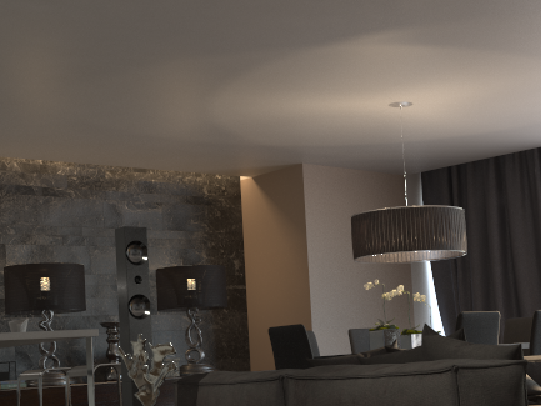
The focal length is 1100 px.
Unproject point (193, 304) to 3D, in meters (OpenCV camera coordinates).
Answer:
(-0.64, 0.86, 9.52)

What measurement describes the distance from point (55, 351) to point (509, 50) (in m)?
4.77

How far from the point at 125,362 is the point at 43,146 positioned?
526 cm

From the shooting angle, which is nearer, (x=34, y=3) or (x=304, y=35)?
(x=34, y=3)

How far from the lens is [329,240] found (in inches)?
394

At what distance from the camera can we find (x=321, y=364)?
4823 mm

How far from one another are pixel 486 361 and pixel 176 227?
23.9 feet

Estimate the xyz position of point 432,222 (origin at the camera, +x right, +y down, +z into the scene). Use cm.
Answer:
(108, 13, 732)

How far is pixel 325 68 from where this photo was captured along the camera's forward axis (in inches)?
268

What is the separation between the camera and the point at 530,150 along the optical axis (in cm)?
996

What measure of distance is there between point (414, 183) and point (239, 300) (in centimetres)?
207

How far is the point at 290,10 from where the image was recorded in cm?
572

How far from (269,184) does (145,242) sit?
6.03 meters

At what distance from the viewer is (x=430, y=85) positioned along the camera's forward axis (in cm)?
730

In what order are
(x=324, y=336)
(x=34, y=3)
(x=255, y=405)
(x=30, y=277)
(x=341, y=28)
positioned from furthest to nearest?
(x=324, y=336) → (x=30, y=277) → (x=341, y=28) → (x=34, y=3) → (x=255, y=405)

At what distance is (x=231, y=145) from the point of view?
9.05 m

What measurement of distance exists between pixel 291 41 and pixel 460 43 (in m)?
0.97

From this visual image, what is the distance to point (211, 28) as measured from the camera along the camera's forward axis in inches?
236

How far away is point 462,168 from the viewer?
10.6 metres

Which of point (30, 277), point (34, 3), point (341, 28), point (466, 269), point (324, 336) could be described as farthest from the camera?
point (466, 269)

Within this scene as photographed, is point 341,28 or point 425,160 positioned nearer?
point 341,28

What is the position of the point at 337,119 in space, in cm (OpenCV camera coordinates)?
(50, -62, 822)

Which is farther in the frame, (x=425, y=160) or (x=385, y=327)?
(x=425, y=160)
